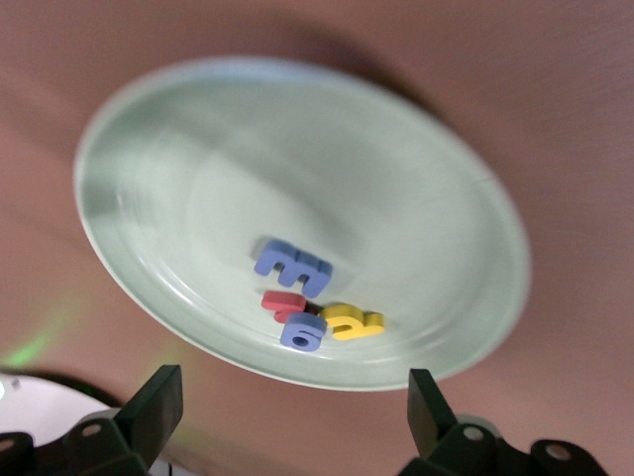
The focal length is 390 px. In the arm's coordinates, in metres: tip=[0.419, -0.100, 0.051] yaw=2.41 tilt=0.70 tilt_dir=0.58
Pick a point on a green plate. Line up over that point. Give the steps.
Green plate: pixel (297, 159)
Where the gripper would land: (320, 296)
Error right in the image ≈ -0.009 m
Error up in the image ≈ 0.078 m
Image right, in the arm's axes = (cos(yaw), sin(yaw)) = (cos(2.41), sin(2.41)) = (-0.744, 0.668)
Image up, in the arm's axes = (-sin(yaw), cos(yaw)) = (-0.668, -0.744)
Move = error right · image right + error up · image up = -0.009 · (-0.744, 0.668) + 0.078 · (-0.668, -0.744) = (-0.045, -0.064) m
Goal = tip + move = (0.419, -0.100) + (-0.045, -0.064) = (0.374, -0.164) m
Distance to move = √((-0.045)² + (-0.064)²) = 0.078 m
Lined up before the move (within 0.02 m)? 0.078 ≥ 0.02, so no
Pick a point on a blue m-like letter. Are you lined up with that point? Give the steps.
Blue m-like letter: pixel (291, 268)
Where the gripper would land: (320, 296)
Error right in the image ≈ -0.015 m
Error up in the image ≈ 0.018 m
Image right, in the arm's axes = (cos(yaw), sin(yaw)) = (cos(2.41), sin(2.41)) = (-0.744, 0.668)
Image up, in the arm's axes = (-sin(yaw), cos(yaw)) = (-0.668, -0.744)
Move = error right · image right + error up · image up = -0.015 · (-0.744, 0.668) + 0.018 · (-0.668, -0.744) = (-0.001, -0.023) m
Goal = tip + move = (0.419, -0.100) + (-0.001, -0.023) = (0.418, -0.123) m
Distance to move = √((-0.001)² + (-0.023)²) = 0.023 m
Lined up (within 0.02 m)? 0.023 ≥ 0.02, so no
